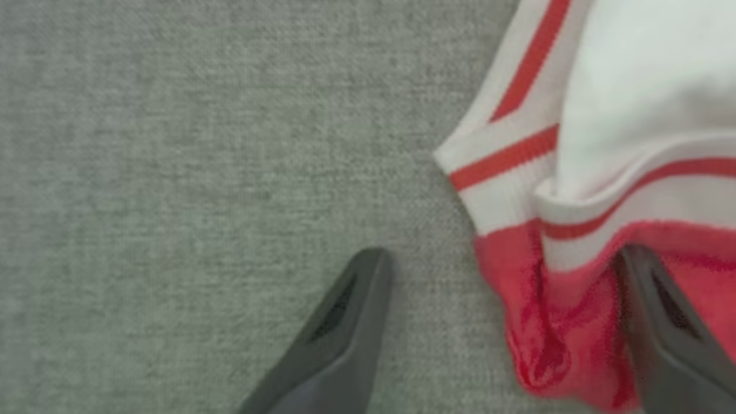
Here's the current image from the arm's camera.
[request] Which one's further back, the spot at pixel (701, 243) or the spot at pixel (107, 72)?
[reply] The spot at pixel (107, 72)
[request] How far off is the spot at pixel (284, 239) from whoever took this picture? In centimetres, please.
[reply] Approx. 10.0 centimeters
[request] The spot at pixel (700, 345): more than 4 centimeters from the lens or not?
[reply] Yes
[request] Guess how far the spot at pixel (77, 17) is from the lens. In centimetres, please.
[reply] Approx. 11.6 centimeters
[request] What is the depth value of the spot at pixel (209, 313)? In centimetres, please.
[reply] Approx. 10.1 centimeters
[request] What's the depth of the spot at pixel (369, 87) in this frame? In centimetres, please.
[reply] Approx. 10.1 centimeters
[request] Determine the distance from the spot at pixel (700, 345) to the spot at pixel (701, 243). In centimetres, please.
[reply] Approx. 2.3 centimeters
